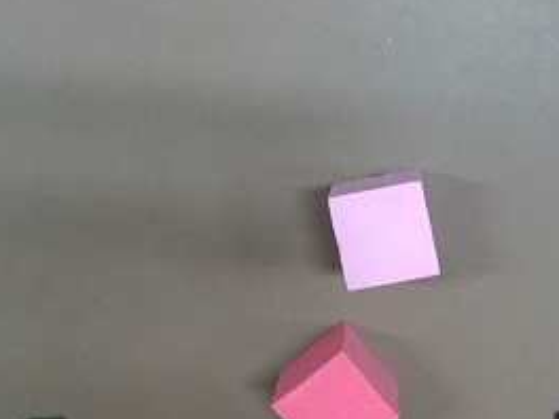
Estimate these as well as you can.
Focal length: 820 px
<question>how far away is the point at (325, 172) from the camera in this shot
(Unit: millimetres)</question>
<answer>approx. 565 millimetres</answer>
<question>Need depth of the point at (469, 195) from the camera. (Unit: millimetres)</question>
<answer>approx. 555 millimetres</answer>
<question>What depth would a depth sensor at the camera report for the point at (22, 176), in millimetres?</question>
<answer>approx. 595 millimetres</answer>
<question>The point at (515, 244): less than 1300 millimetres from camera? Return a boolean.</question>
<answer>true</answer>
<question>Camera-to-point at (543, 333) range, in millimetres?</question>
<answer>approx. 566 millimetres</answer>
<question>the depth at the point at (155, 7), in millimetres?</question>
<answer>approx. 559 millimetres</answer>
